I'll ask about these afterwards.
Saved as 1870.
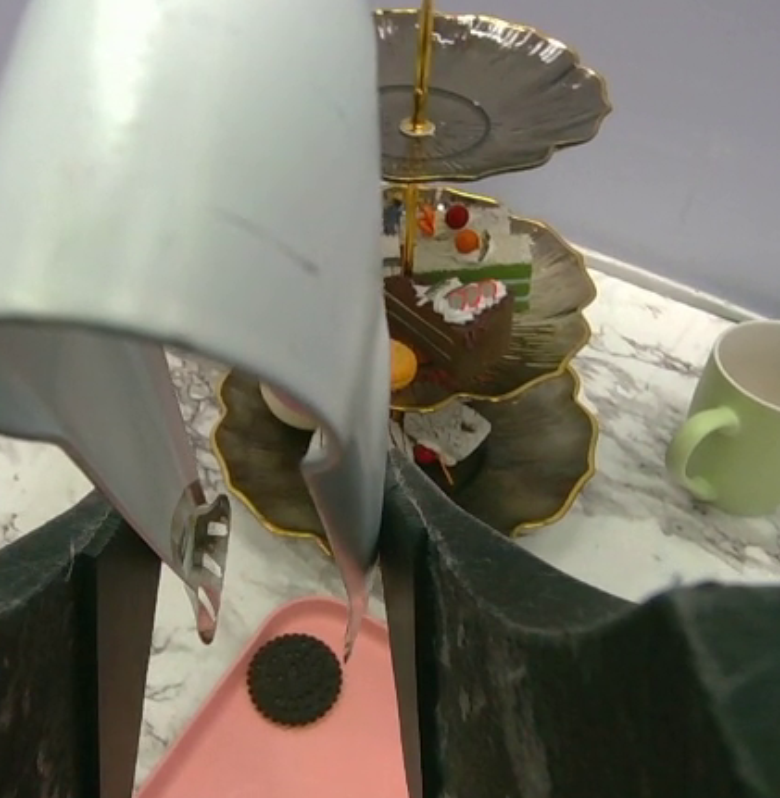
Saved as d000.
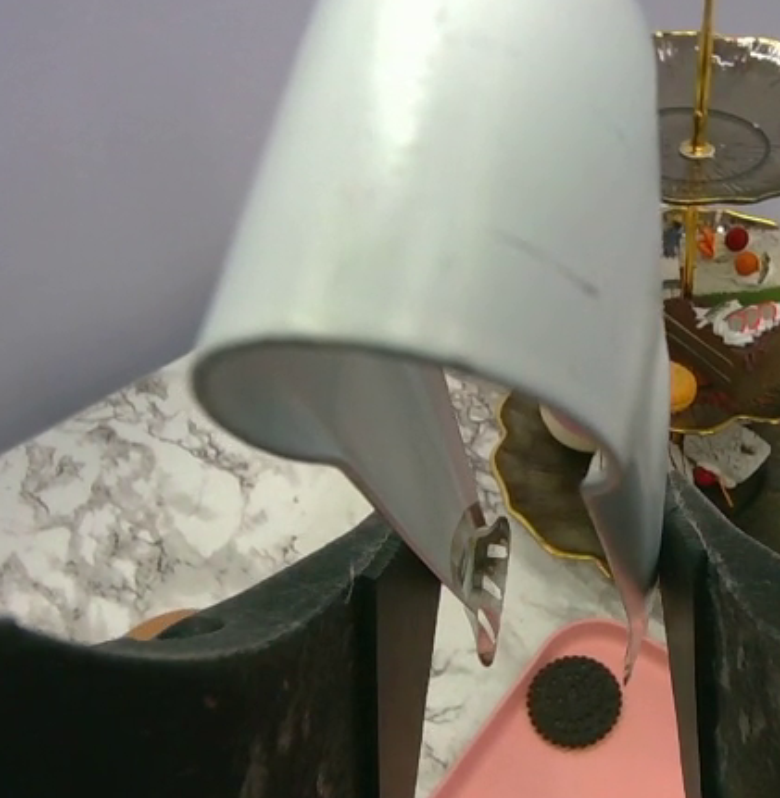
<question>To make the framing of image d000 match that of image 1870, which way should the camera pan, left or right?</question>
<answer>right</answer>
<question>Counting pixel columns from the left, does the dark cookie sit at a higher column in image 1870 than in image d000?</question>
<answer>no</answer>
